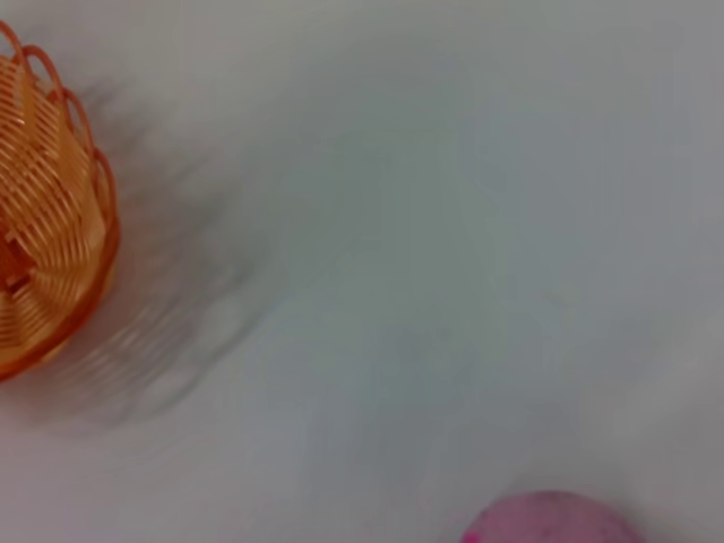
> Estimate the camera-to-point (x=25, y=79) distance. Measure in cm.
28.3
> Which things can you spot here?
I can see part of a woven basket and part of a pink rounded object on a pale surface.
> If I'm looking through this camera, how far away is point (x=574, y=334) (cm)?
25.1
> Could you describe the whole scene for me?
A pale, greyish surface fills most of the view and is largely empty. An orange-brown woven basket with a looped rim enters from the left and casts a patterned shadow, while a pink rounded object peeks in at the bottom.
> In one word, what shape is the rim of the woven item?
Round
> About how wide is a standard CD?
About 12 centimetres
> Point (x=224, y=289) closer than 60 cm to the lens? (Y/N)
Y
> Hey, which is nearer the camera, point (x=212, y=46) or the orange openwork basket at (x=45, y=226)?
orange openwork basket at (x=45, y=226)
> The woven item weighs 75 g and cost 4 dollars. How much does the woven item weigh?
75 g
